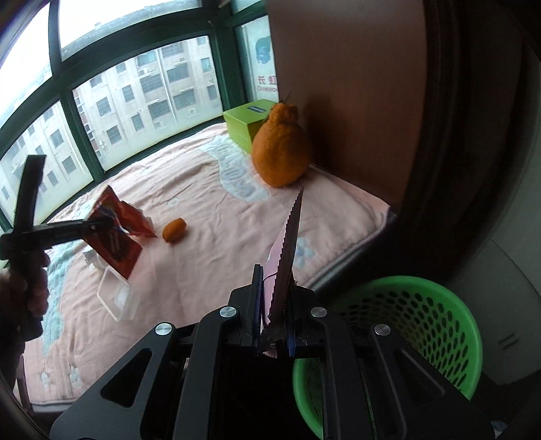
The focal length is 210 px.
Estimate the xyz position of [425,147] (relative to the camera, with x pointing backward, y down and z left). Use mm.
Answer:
(-202, -92, -196)

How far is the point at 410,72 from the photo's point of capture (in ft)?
0.508

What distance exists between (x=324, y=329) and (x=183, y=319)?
0.211m

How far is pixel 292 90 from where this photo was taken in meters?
0.342

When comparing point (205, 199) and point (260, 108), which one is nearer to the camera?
point (205, 199)

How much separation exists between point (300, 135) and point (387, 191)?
0.169 metres

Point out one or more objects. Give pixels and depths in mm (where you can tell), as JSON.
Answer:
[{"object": "green mesh basket", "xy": [422, 319]}, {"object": "pink wrapper", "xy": [287, 249], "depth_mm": 97}]

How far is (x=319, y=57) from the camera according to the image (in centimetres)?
24.7

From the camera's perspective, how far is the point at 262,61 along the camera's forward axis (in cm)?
81.4

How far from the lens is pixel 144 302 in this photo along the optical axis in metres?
0.235

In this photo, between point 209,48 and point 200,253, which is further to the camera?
point 209,48

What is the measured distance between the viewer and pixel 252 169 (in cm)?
43.5

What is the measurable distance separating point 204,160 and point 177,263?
1.061 feet

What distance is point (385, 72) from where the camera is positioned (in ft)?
0.598

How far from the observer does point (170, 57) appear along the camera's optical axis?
537mm

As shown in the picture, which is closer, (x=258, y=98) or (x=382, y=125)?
(x=382, y=125)

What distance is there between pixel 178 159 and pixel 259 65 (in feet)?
2.257

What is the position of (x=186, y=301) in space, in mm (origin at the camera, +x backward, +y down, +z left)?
(-232, 104, 108)
